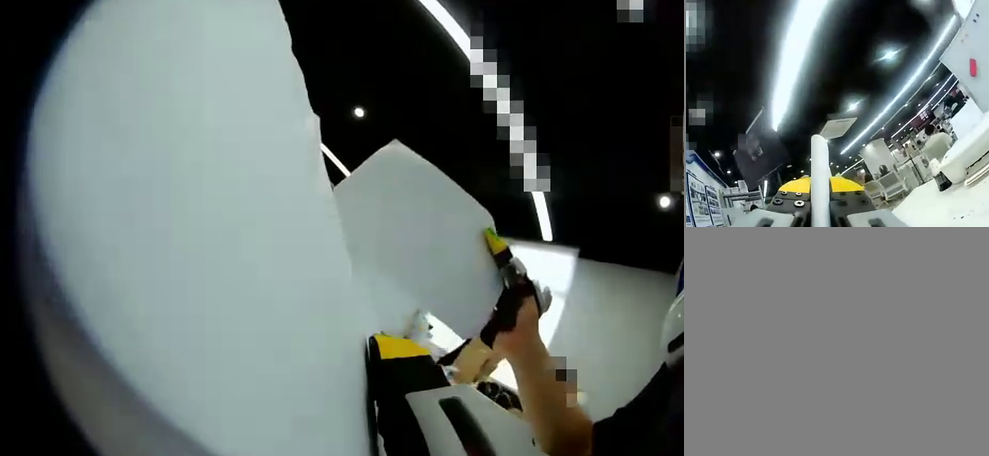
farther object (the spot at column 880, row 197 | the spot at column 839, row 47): The spot at column 880, row 197
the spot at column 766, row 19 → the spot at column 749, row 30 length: 0.26 m
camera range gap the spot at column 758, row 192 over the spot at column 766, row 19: 2.02 m
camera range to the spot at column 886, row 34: 2.27 m
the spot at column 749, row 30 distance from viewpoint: 1.27 m
